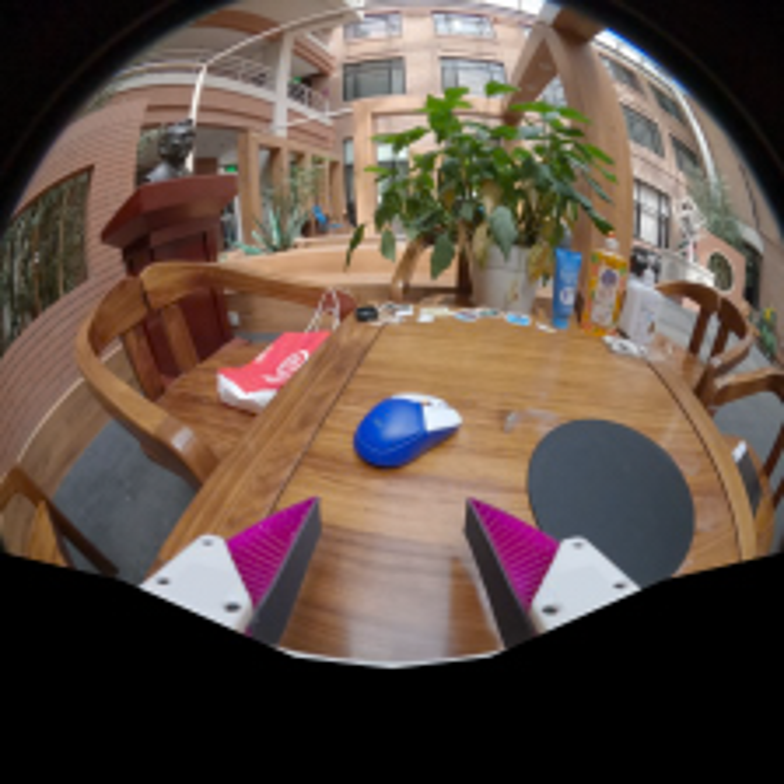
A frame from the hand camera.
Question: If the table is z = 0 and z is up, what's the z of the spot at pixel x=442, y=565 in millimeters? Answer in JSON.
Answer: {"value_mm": 0}

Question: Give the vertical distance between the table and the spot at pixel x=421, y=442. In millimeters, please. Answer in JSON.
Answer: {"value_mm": 21}

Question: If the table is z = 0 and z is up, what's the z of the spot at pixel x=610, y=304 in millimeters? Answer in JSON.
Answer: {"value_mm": 72}

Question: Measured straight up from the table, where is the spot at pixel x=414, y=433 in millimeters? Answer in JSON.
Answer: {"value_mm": 30}

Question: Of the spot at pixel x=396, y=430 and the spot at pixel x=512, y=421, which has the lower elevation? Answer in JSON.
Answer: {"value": "spot at pixel x=512, y=421"}

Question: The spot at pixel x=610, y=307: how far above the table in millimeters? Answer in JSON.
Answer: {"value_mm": 66}

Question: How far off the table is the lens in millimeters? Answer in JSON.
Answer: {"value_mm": 205}

